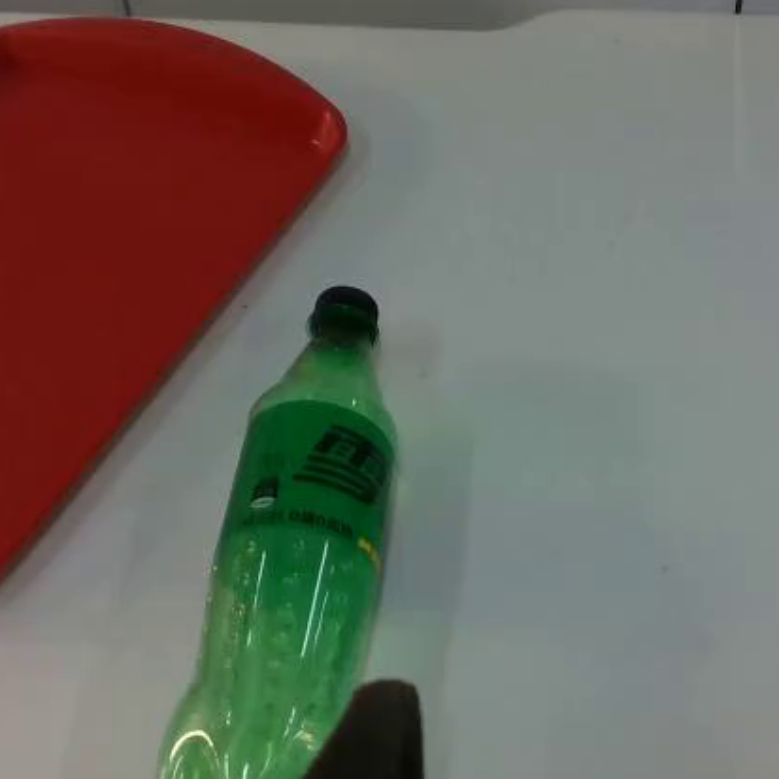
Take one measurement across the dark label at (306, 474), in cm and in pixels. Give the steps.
Real size ≈ 5.7 cm
Opposite edges: (241, 458), (385, 494)
Size in the image = √((385 − 241)² + (494 − 458)²) = 148 px
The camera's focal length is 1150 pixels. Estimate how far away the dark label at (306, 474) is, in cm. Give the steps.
Distance from the camera = focal length × real size ÷ size in the image = 1150 × 5.7 ÷ 148 = 44.3 cm
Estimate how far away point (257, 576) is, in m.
0.40
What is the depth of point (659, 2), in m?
0.73
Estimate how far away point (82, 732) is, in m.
0.42
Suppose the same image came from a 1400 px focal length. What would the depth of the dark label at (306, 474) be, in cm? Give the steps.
Distance from the camera = focal length × real size ÷ size in the image = 1400 × 5.7 ÷ 148 = 53.9 cm
